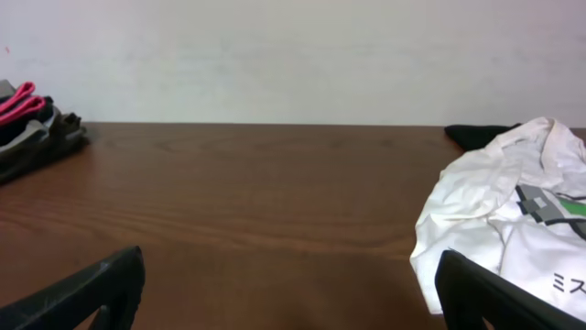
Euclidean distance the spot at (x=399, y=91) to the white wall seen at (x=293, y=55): 21 cm.
